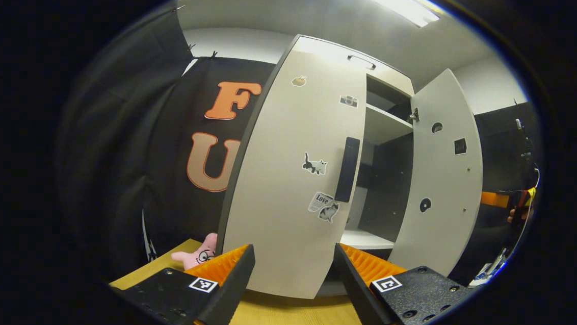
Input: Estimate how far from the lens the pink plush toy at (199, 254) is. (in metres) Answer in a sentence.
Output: The range from the camera to the pink plush toy at (199, 254) is 0.355 m.
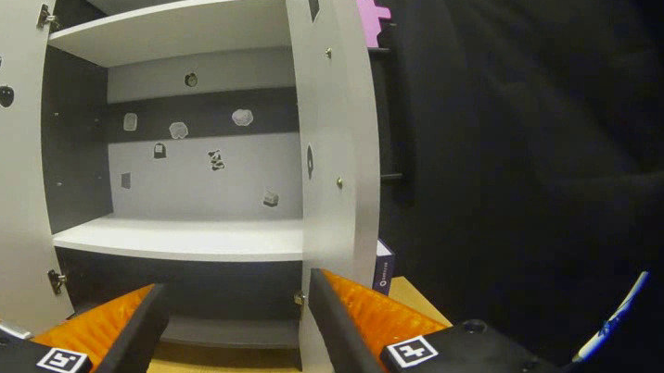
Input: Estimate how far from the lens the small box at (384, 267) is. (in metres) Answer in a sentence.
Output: The range from the camera to the small box at (384, 267) is 0.632 m.
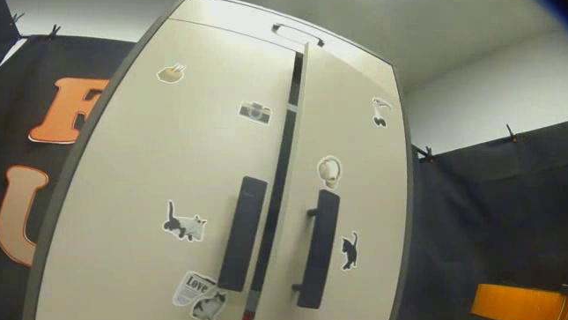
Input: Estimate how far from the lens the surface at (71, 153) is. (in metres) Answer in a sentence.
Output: The range from the camera to the surface at (71, 153) is 0.288 m.
